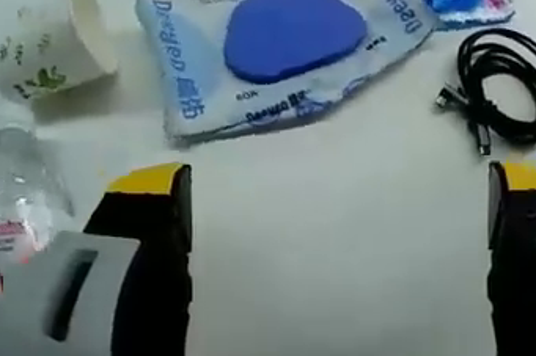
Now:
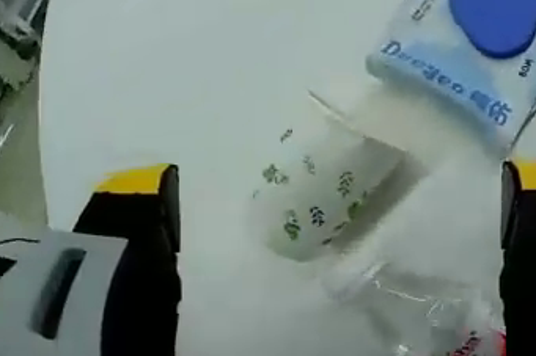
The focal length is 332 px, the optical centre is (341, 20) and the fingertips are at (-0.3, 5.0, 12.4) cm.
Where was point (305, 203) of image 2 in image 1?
[18, 38]
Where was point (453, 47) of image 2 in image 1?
[207, 40]
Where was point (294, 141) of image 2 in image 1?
out of view
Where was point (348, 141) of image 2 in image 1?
[62, 16]
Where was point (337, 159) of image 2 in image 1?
[50, 21]
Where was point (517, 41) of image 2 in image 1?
[257, 72]
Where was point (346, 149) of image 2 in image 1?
[59, 20]
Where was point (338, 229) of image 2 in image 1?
[30, 87]
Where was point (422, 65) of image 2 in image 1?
[168, 28]
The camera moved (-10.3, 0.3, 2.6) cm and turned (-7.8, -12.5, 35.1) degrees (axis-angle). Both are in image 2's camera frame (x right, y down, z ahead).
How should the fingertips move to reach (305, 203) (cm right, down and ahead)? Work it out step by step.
Same point in image 1: (18, 38)
Lens distortion: too large to triangulate
Depth ≈ 13.7 cm
Right of the camera ≈ -1.7 cm
Down from the camera ≈ 8.5 cm
Offset = (right, down, depth) − fingertips = (-1.7, 8.5, 13.7) − (-0.3, 5.0, 12.4) = (-1.4, 3.5, 1.3) cm
Between the fingers? no
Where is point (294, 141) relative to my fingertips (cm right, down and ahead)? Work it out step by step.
Same point in image 1: out of view, so can't triangulate
Depth ≈ 14.9 cm
Right of the camera ≈ -2.2 cm
Down from the camera ≈ 5.8 cm
Offset = (right, down, depth) − fingertips = (-2.2, 5.8, 14.9) − (-0.3, 5.0, 12.4) = (-1.9, 0.8, 2.5) cm
Between the fingers? no
